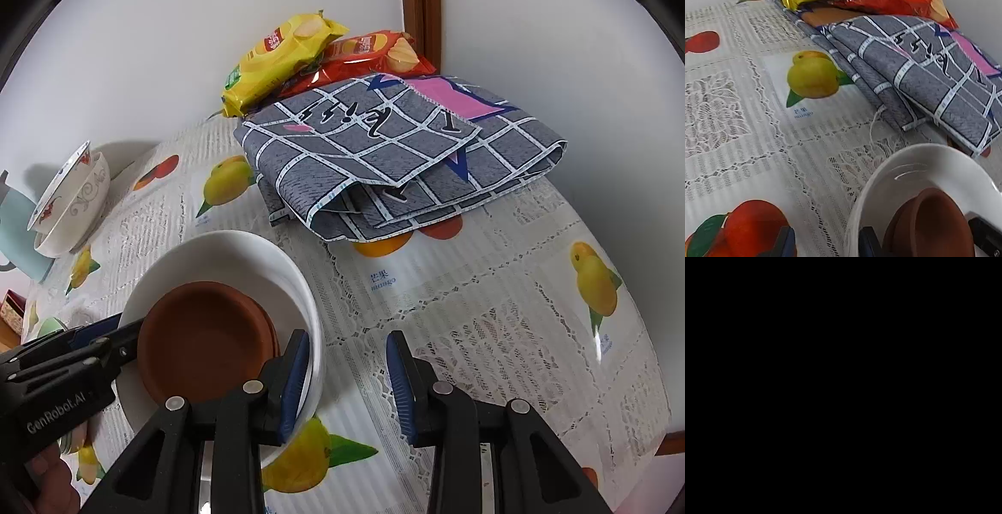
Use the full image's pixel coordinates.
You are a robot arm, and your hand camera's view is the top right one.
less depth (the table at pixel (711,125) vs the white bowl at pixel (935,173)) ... white bowl
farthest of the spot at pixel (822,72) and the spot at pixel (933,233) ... spot at pixel (822,72)
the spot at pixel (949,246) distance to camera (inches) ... 4.8
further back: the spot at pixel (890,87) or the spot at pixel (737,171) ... spot at pixel (890,87)
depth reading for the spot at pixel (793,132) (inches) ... 7.2
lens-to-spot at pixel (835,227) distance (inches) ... 5.7
